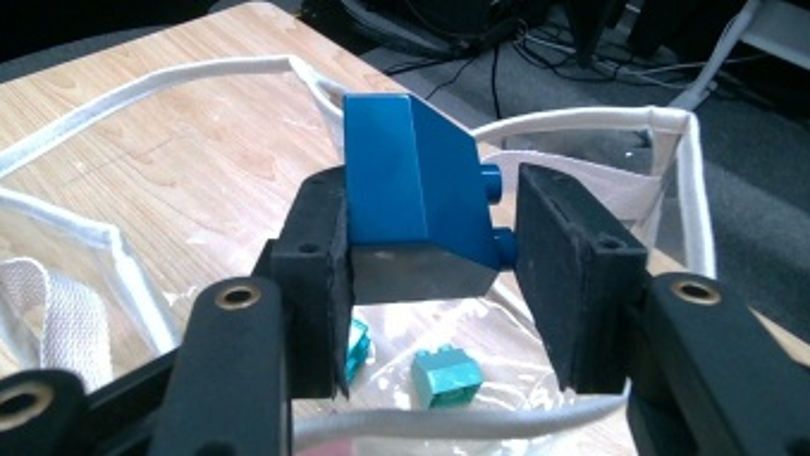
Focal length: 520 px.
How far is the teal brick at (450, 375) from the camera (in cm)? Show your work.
Physical size: about 3.9 cm
Endpoints: (414, 379), (481, 372)
Size in pixels = sqrt((481 - 414)^2 + (379 - 372)^2) = 67 px
Depth = focal length * physical size / size in pixels = 520 * 3.9 / 67 = 30.3 cm
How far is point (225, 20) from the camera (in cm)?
58.9
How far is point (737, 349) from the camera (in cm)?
5.6
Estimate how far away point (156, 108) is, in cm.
46.6
